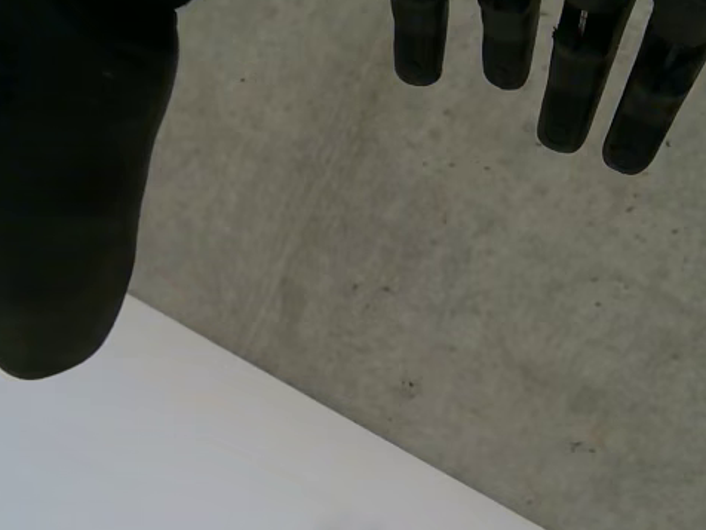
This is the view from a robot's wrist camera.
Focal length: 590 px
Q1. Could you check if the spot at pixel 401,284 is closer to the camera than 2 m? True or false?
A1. True.

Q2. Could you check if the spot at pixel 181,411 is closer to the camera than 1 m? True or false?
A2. True.

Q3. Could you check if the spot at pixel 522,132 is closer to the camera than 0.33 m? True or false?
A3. False.

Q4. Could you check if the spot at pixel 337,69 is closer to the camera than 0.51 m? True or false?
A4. False.

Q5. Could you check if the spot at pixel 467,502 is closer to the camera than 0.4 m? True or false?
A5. False.

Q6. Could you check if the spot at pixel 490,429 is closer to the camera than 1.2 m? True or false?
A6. True.

